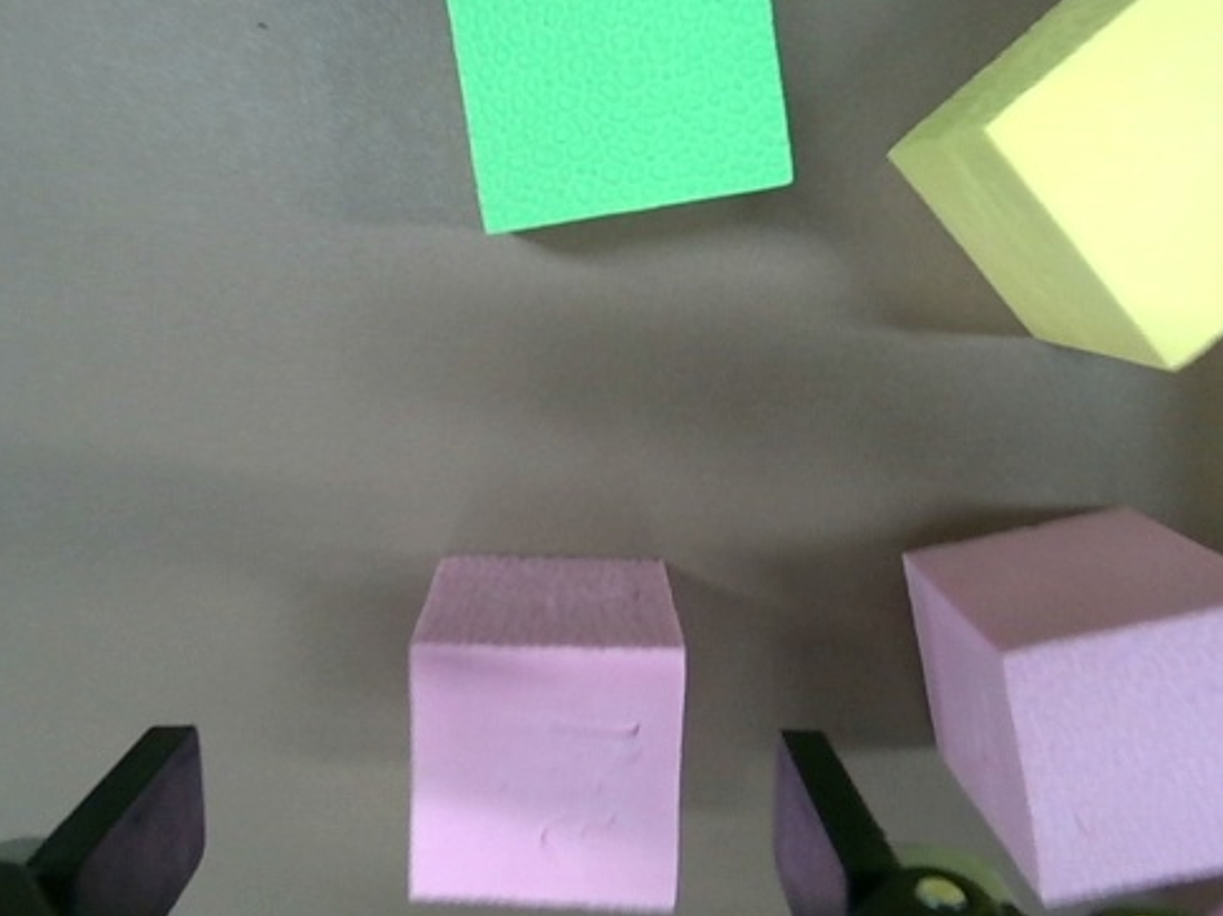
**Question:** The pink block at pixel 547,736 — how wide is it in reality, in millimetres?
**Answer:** 58 millimetres

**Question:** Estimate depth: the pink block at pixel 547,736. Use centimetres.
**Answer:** 21.0 centimetres

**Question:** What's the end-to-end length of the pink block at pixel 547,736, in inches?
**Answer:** 3.2 inches

